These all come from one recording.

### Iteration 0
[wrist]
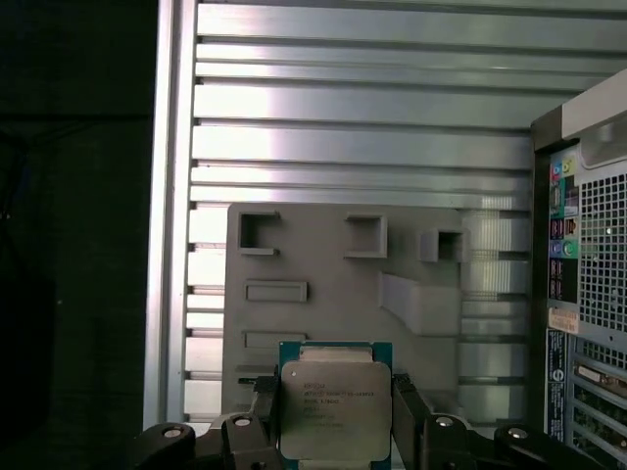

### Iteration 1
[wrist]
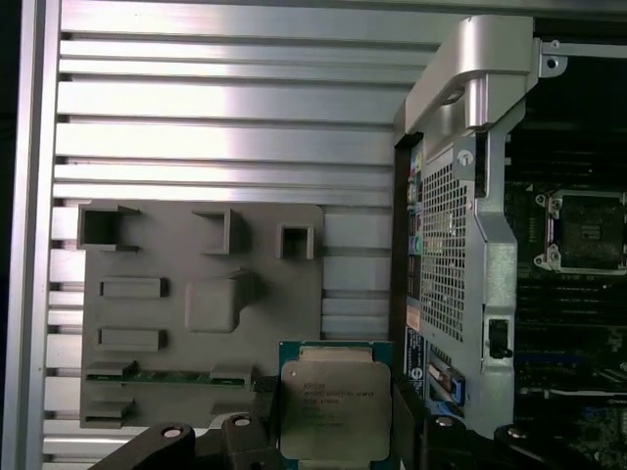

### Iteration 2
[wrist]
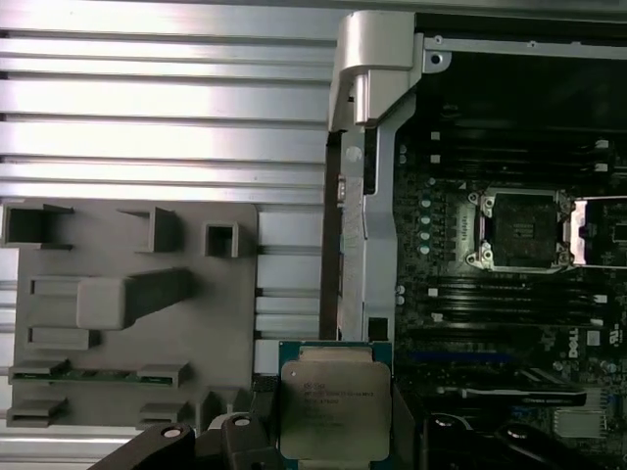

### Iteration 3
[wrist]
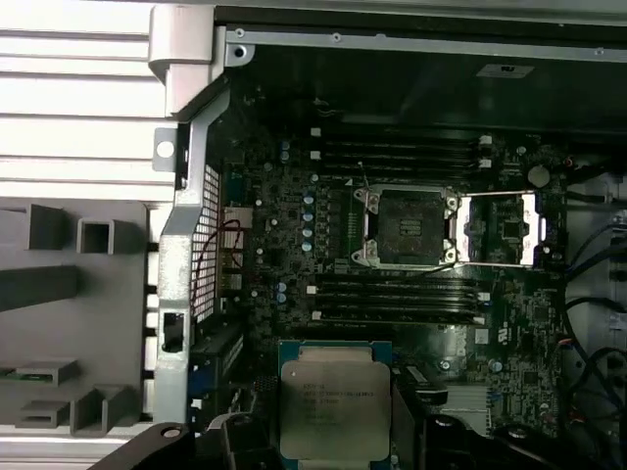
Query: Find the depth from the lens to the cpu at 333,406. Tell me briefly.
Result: Maybe 15.0 cm.
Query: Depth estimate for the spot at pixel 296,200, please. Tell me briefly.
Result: Maybe 34.7 cm.
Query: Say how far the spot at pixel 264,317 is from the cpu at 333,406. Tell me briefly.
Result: Approximately 20.0 cm.
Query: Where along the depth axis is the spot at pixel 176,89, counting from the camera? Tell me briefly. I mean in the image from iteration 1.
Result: Around 36.9 cm.
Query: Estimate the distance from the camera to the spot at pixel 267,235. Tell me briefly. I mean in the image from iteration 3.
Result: Maybe 34.6 cm.
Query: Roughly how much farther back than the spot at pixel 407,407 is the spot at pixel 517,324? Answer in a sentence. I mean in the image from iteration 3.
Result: Depth difference is 22.3 cm.
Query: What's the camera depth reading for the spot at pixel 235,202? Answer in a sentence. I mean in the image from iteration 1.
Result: It's 36.5 cm away.
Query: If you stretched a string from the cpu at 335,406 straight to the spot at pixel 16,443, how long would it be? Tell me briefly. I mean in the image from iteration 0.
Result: roughly 147.4 cm
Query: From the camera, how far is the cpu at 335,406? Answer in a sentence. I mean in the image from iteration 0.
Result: The camera is 14.9 cm from the cpu at 335,406.
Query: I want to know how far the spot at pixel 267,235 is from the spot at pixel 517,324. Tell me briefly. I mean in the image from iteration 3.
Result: 23.9 cm
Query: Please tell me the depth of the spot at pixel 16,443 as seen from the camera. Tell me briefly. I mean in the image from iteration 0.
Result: Looks like 116.9 cm.
